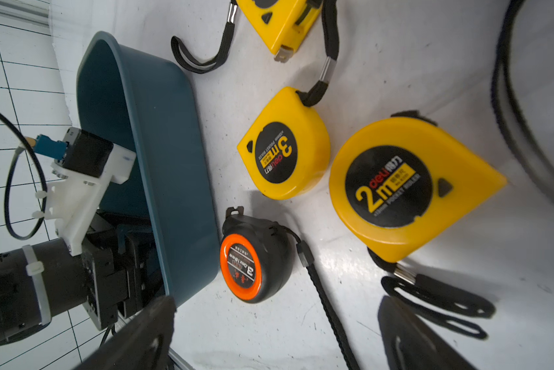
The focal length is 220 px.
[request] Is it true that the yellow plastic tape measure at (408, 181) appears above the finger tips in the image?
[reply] yes
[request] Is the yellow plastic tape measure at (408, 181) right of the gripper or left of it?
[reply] right
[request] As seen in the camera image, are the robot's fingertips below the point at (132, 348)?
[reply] no
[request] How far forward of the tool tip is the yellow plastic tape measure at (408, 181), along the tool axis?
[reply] 2.1 centimeters
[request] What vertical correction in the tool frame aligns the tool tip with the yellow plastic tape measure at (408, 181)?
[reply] 4.7 centimeters up
